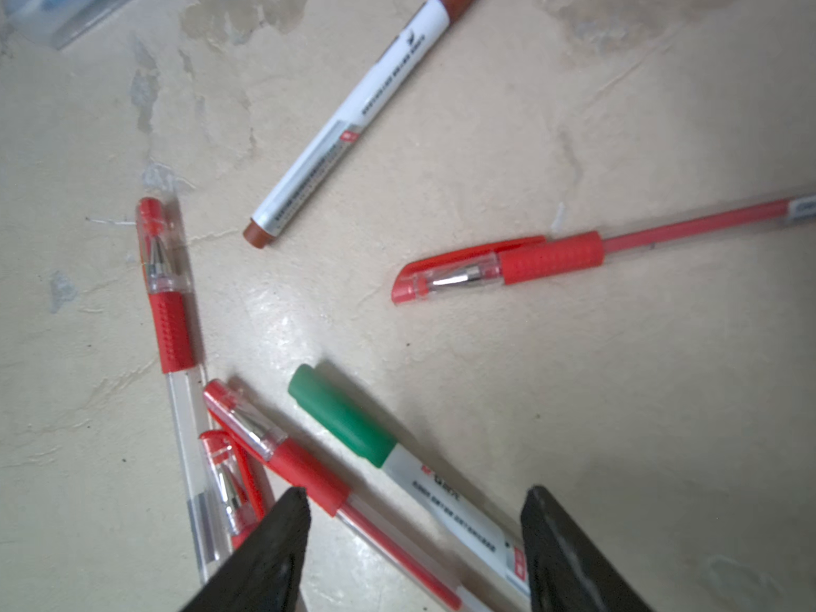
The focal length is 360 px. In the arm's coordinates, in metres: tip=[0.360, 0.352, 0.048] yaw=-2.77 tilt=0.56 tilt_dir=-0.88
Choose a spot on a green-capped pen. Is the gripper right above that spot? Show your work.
Green-capped pen: at (441, 505)
Where the gripper would land: (433, 476)
Error right in the picture ≈ 0.003 m
Error up in the picture ≈ -0.010 m
Picture right, in the arm's axes = (cos(yaw), sin(yaw)) = (cos(-2.77), sin(-2.77)) = (-0.932, -0.363)
Picture up, in the arm's axes = (-sin(yaw), cos(yaw)) = (0.363, -0.932)
Move = error right × picture right + error up × picture up = 0.003 × (-0.932, -0.363) + (-0.010) × (0.363, -0.932) = (-0.006, 0.008) m
Target = tip + move = (0.360, 0.352) + (-0.006, 0.008) = (0.354, 0.360) m
Distance to move = √((-0.006)² + 0.008²) = 0.010 m
Lined up (within 0.02 m)? 0.010 < 0.02, so yes
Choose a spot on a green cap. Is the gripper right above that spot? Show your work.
Green cap: at (340, 423)
Where the gripper would land: (433, 476)
Error right in the picture ≈ -0.031 m
Error up in the picture ≈ 0.016 m
Picture right, in the arm's axes = (cos(yaw), sin(yaw)) = (cos(-2.77), sin(-2.77)) = (-0.932, -0.363)
Picture up, in the arm's axes = (-sin(yaw), cos(yaw)) = (0.363, -0.932)
Move = error right × picture right + error up × picture up = -0.031 × (-0.932, -0.363) + 0.016 × (0.363, -0.932) = (0.035, -0.004) m
Target = tip + move = (0.360, 0.352) + (0.035, -0.004) = (0.395, 0.348) m
Distance to move = √(0.035² + (-0.004)²) = 0.035 m
Lined up (within 0.02 m)? 0.035 ≥ 0.02, so no
